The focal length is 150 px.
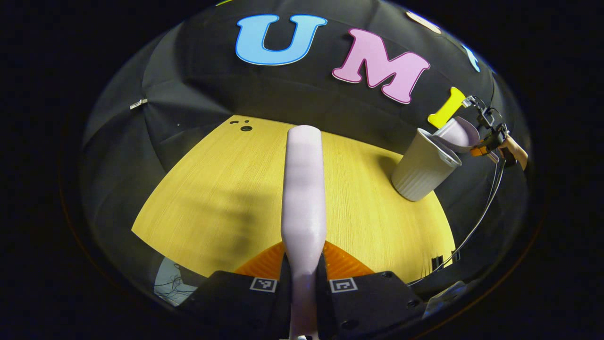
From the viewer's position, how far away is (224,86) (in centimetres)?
55.6

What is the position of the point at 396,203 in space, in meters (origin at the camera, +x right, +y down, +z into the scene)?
(0.347, 0.130, 0.464)

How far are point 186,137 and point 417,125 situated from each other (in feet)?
4.012

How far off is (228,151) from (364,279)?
0.565 meters

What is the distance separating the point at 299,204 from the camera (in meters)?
0.109

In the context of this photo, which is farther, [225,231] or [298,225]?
[225,231]

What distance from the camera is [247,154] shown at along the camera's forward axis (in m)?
0.515

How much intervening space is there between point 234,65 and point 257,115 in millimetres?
332

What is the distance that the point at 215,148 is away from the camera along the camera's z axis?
0.509 meters

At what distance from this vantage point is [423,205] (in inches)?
18.63

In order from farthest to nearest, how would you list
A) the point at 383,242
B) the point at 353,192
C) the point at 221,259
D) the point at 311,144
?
the point at 353,192 → the point at 383,242 → the point at 221,259 → the point at 311,144

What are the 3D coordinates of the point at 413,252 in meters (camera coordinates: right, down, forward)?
(0.355, 0.289, 0.313)

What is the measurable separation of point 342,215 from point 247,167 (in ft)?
1.099

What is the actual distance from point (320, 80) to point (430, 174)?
0.592 meters

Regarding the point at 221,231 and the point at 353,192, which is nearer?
the point at 221,231

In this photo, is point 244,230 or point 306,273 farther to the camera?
point 244,230

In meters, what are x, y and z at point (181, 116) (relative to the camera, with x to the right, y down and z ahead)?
(-0.642, -0.337, 0.559)

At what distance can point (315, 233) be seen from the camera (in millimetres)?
99

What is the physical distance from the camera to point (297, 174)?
0.121 metres

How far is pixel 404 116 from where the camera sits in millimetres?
568

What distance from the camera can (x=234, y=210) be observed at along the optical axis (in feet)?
1.133

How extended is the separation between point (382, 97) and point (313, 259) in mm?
716

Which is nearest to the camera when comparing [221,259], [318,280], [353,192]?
[318,280]
